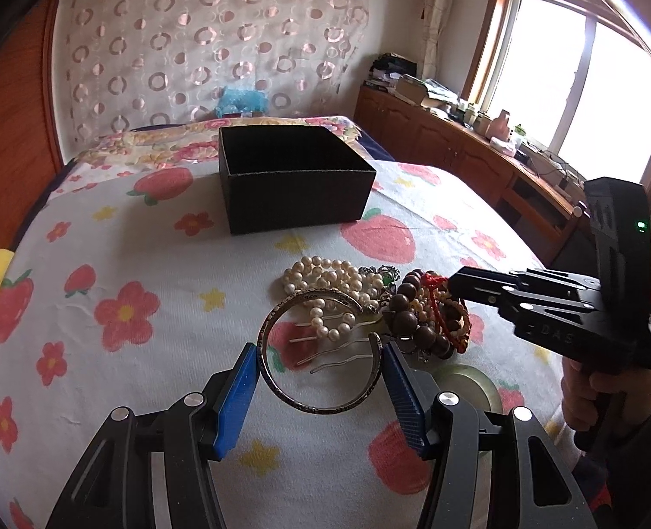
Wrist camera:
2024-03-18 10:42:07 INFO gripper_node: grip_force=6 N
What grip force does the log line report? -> 6 N
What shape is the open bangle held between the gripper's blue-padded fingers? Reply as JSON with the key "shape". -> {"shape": "round, with a gap"}
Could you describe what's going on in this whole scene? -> A gripper with blue-padded fingers is holding an open bangle over a bed covered with a strawberry and flower print. Beaded jewellery and an open black box lie on the bed, and a hand on the right holds another black gripper. Behind them are a dotted curtain, a bright window and a long wooden cabinet with assorted items on top.
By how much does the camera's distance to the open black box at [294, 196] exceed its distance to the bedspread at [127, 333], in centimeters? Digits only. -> 7.6
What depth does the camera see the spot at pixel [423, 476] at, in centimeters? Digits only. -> 10.8
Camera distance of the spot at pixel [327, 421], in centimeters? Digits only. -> 12.7
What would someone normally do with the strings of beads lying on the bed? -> Wear them as jewellery
